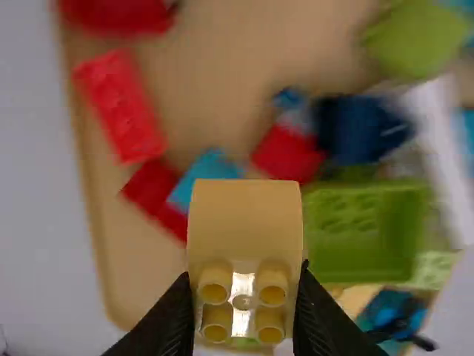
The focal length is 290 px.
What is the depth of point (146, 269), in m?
0.25
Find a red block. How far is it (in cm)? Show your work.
Pixel: (107, 79)
Edges: (98, 57), (144, 160)
Apparent size = √((144 - 98)² + (160 - 57)²) = 113 px
True size ≈ 6.5 cm
Depth = focal length × true size / apparent size = 290 × 6.5 / 113 = 16.7 cm
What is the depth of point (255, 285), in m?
0.08
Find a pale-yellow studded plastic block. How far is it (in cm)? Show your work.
Pixel: (246, 222)
Edges: (245, 180), (245, 338)
Apparent size = 338 - 180 = 158 px
True size ≈ 4.8 cm
Depth = focal length × true size / apparent size = 290 × 4.8 / 158 = 8.8 cm
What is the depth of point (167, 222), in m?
0.19
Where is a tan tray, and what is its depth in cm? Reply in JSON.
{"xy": [212, 72], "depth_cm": 17.4}
